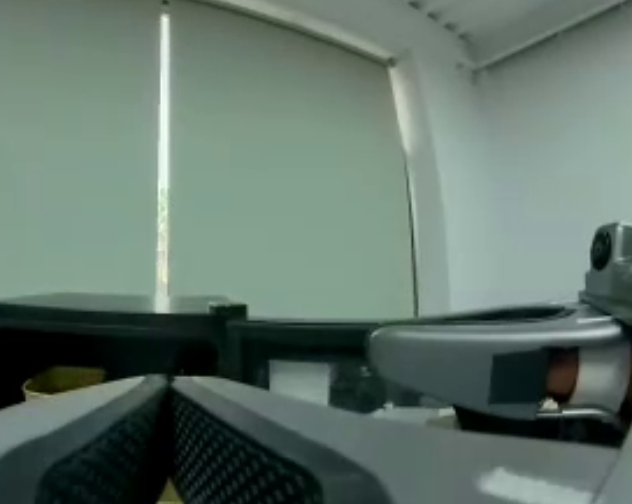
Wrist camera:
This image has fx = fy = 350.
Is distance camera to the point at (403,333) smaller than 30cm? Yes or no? Yes.
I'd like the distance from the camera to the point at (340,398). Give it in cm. 40.0
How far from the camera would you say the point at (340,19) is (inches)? 81.3
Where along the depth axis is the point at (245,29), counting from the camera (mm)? 1726
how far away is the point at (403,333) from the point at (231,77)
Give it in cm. 178.9
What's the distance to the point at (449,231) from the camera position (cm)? 243.8
